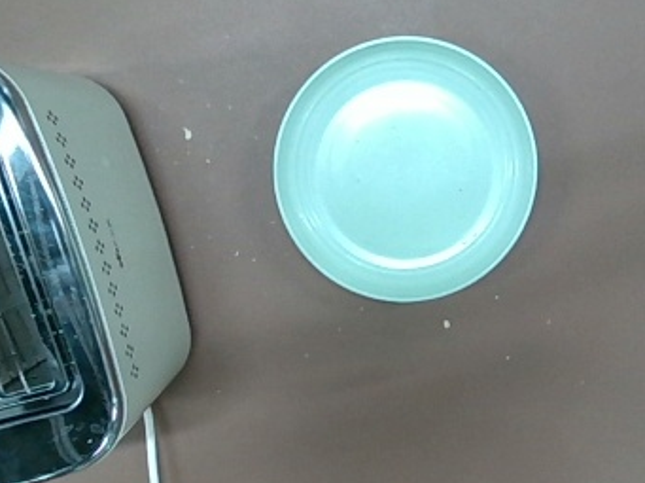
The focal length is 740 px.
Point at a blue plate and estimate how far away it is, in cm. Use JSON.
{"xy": [403, 167], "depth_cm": 56.6}
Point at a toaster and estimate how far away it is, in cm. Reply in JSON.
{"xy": [8, 165], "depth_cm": 39.3}
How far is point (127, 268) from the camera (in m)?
0.471
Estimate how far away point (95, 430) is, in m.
0.425
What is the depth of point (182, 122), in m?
0.566
